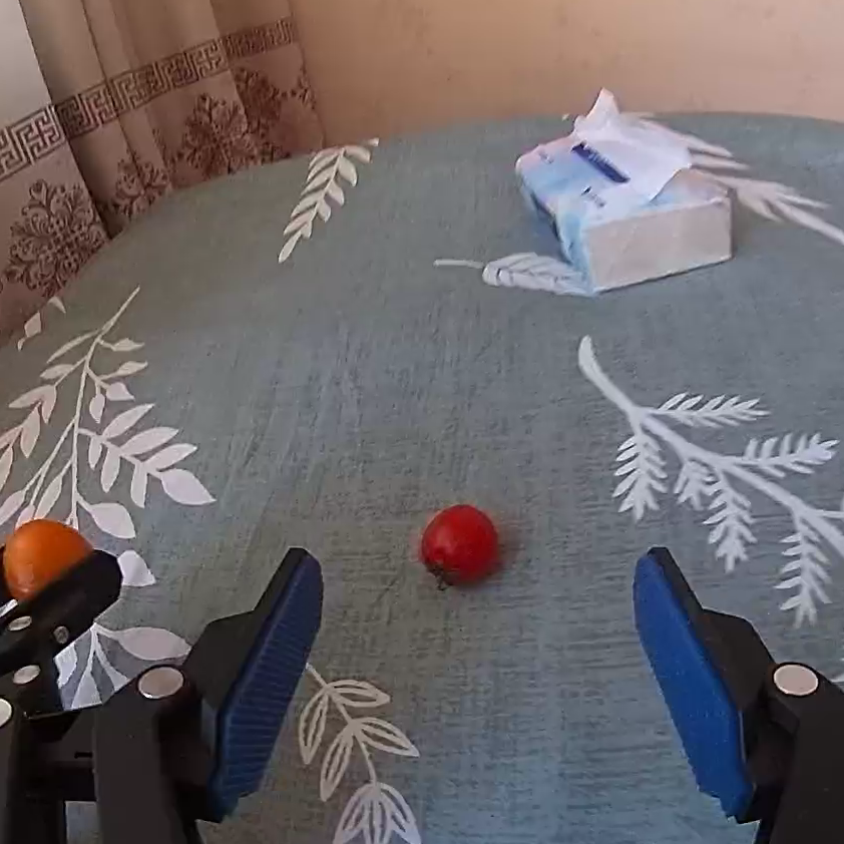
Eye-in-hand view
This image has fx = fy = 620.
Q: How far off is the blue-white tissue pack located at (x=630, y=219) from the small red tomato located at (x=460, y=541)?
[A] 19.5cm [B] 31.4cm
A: A
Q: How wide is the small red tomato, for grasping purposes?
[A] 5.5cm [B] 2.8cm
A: B
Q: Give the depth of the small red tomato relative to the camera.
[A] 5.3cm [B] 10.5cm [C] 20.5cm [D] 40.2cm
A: C
